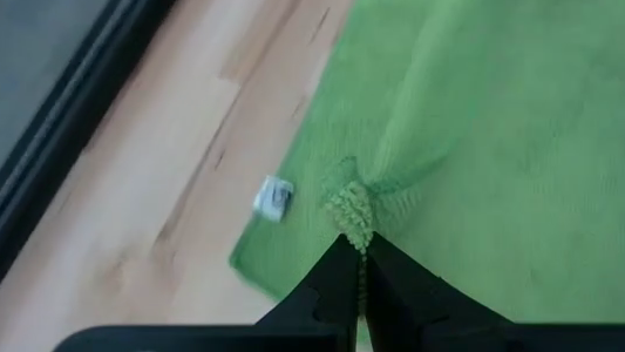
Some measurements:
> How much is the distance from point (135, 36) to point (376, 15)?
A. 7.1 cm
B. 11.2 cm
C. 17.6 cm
C. 17.6 cm
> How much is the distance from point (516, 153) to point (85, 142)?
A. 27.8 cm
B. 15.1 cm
A. 27.8 cm
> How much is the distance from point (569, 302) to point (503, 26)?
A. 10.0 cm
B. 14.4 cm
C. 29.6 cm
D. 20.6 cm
B. 14.4 cm
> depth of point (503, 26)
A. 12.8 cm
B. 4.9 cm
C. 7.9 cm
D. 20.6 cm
D. 20.6 cm
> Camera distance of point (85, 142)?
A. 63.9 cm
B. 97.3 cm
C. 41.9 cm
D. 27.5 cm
D. 27.5 cm
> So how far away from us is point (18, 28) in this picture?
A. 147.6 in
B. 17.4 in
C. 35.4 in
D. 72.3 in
D. 72.3 in
